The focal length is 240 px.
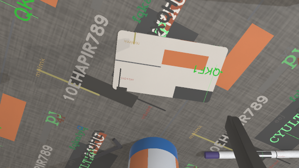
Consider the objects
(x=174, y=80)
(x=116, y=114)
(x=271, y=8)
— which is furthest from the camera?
(x=116, y=114)

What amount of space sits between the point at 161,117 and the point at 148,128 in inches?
0.76

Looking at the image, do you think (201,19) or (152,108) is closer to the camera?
(201,19)

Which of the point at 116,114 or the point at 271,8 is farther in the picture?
the point at 116,114

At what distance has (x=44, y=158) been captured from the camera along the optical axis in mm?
262

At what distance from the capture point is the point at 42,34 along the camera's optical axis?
0.612 ft

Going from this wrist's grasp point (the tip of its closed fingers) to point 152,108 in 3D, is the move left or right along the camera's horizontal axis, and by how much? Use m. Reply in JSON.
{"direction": "right", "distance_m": 0.022}

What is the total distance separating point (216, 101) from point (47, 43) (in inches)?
5.85

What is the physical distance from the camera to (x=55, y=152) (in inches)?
10.11

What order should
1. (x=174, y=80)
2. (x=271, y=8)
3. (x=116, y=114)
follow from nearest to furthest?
(x=271, y=8)
(x=174, y=80)
(x=116, y=114)

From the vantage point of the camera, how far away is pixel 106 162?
26.3 cm

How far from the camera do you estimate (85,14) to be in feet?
0.582

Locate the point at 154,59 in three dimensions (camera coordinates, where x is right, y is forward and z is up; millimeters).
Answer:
(4, 195, 20)

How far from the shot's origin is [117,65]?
0.652 ft

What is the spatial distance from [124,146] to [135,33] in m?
0.123

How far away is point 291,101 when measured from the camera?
216mm

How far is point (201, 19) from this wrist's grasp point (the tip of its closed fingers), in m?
0.117

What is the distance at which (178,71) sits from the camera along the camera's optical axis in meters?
0.201

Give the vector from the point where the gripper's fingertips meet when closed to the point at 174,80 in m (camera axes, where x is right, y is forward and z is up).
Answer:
(0.040, 0.109, 0.017)

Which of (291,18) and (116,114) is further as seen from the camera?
(116,114)

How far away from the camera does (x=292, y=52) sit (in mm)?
191

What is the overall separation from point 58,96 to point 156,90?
0.284ft

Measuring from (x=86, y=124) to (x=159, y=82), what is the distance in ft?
0.279

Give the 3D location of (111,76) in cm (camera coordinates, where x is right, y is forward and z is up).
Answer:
(-3.2, 20.6, 0.6)

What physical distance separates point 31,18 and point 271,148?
0.817 feet

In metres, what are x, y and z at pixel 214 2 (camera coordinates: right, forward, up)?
(0.046, 0.171, 0.057)
